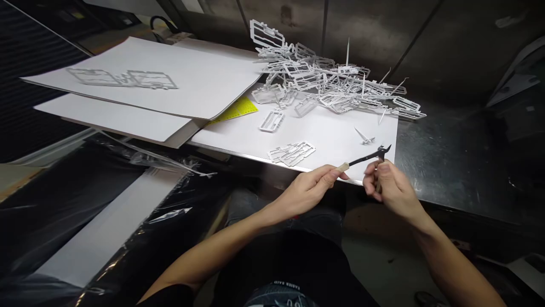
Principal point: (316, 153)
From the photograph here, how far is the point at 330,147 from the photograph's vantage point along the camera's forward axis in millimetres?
337

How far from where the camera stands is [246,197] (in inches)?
20.80

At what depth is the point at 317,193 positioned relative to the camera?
0.20 metres

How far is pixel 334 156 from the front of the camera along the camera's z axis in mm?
327

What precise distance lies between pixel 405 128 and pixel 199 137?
1.816 ft

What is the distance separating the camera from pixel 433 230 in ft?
0.64

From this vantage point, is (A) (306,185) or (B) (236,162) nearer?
(A) (306,185)

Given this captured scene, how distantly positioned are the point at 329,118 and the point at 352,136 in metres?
0.10

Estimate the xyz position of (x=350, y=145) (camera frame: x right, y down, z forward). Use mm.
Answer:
(87, -28, 345)

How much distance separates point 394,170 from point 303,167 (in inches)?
7.14

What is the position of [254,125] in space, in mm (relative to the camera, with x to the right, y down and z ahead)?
(-165, -99, 359)

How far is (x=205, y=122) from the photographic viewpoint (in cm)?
35.0

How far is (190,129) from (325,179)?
360 mm

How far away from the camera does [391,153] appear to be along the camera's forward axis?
0.35m

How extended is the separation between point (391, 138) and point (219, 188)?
586mm

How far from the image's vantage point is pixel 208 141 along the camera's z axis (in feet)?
1.07

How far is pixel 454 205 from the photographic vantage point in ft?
0.98

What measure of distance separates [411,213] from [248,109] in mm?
471

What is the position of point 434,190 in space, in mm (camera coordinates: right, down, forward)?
(270, 114, 310)
